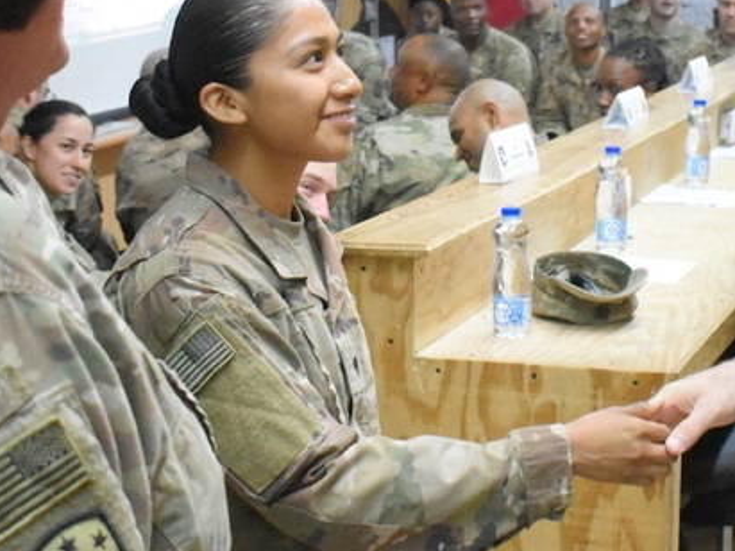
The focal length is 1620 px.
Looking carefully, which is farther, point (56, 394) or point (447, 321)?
point (447, 321)

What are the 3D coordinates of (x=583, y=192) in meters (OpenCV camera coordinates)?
(0.49, -0.19, 3.62)

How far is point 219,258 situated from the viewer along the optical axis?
1736mm

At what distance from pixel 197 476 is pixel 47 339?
0.20 meters

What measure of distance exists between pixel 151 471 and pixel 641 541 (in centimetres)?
170

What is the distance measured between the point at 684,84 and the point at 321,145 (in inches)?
141

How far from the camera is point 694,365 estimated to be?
2.79 m

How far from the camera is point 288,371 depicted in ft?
5.59

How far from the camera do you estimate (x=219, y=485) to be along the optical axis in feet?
3.72

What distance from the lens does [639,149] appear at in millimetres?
4181

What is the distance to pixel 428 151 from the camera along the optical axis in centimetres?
438

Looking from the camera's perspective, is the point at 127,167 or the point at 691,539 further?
the point at 127,167

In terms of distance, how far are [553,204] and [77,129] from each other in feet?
5.56

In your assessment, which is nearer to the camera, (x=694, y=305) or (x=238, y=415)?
(x=238, y=415)

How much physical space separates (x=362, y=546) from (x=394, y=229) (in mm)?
1162

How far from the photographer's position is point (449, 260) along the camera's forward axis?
2.79 meters

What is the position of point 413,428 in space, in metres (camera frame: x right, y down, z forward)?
(0.08, 0.25, 2.70)

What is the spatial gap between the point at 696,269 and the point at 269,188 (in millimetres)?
1698

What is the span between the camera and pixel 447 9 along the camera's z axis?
946 cm

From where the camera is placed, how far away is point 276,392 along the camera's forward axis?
166cm

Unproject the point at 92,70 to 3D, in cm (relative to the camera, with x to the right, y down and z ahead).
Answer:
(-104, -78, 624)

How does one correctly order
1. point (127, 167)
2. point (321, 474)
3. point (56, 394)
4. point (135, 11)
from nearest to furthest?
1. point (56, 394)
2. point (321, 474)
3. point (127, 167)
4. point (135, 11)

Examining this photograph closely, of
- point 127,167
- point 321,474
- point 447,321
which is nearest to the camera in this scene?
point 321,474
